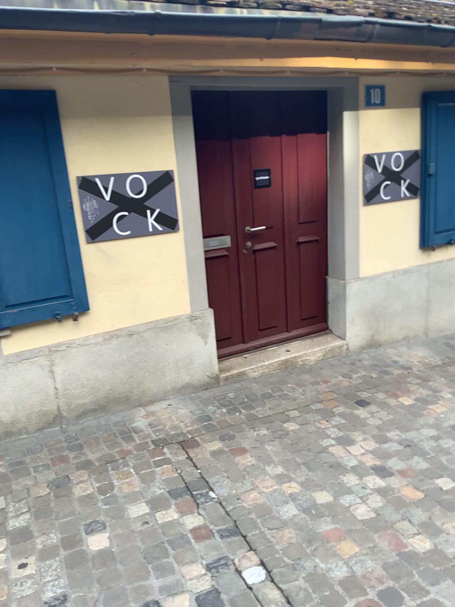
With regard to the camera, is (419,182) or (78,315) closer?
(78,315)

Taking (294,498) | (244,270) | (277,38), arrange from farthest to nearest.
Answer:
(244,270), (277,38), (294,498)

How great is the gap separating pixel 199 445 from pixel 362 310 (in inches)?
79.2

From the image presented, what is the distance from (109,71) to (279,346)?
2.38m

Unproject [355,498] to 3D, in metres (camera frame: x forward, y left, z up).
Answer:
(2.36, -0.61, -0.94)

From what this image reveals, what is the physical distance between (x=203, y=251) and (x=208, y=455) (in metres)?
1.49

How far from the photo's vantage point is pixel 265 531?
84.6 inches

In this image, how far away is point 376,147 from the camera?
3.96 m

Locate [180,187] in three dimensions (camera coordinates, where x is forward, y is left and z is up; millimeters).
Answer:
(3229, 299, 705)

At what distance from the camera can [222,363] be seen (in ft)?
12.6

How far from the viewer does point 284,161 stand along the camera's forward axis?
382 cm

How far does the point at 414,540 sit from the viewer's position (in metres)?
2.08

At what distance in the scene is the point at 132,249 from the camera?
314 cm

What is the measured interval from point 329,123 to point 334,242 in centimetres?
90

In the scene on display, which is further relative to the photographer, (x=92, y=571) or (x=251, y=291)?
(x=251, y=291)

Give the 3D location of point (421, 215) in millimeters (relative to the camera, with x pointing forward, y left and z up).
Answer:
(4293, -1673, 694)

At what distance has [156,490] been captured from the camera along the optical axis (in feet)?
8.02

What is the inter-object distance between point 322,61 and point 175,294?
173 centimetres

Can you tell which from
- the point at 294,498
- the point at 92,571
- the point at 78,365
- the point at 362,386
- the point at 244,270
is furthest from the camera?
the point at 244,270

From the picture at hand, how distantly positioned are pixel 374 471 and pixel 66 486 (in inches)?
61.3

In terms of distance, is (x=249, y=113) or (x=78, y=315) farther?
(x=249, y=113)

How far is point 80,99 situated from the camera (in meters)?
2.83

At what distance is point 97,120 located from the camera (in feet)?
9.48
